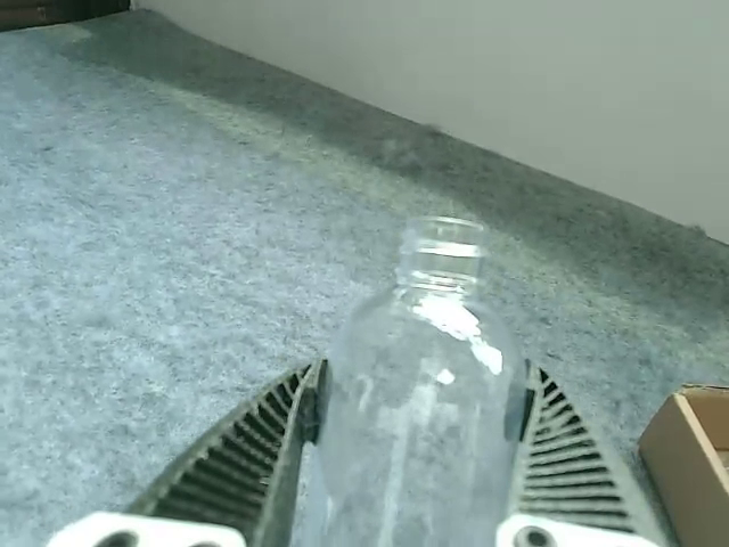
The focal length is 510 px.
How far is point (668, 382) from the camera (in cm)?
28.7
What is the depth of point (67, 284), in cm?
28.7
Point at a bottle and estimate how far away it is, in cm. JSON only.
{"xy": [424, 392], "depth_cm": 10.3}
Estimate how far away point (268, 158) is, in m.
0.419
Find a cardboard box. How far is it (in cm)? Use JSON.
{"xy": [685, 441], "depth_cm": 21.6}
